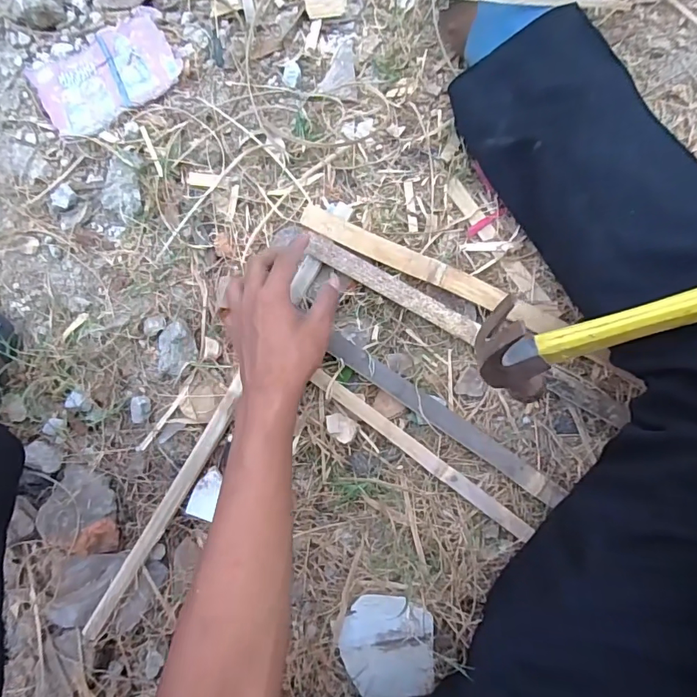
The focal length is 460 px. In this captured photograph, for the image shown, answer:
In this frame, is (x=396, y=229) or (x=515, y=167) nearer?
(x=515, y=167)

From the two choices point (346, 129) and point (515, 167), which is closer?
point (515, 167)

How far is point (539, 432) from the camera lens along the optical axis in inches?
17.76

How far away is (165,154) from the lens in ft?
1.61

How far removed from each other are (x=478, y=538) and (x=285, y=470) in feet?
0.73

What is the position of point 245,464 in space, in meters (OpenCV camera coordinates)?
(-0.074, 0.083, 0.319)

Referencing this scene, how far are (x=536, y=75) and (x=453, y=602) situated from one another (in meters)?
0.47

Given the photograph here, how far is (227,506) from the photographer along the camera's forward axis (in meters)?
0.31

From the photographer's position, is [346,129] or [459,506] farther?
[346,129]

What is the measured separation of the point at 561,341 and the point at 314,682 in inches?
15.85

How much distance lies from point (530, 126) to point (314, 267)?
223 mm

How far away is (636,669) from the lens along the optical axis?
317 mm

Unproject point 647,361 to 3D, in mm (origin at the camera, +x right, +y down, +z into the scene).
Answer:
(227, 10, 365)

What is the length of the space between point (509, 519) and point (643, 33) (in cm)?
50.0

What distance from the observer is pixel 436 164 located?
0.48 metres

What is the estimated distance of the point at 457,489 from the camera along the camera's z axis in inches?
17.14

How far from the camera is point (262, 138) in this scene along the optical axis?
1.611 feet

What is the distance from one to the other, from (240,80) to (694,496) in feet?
1.84

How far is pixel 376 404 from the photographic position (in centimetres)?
45.2

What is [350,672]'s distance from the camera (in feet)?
1.41

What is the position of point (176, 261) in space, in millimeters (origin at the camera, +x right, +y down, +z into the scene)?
(-182, -91, 478)
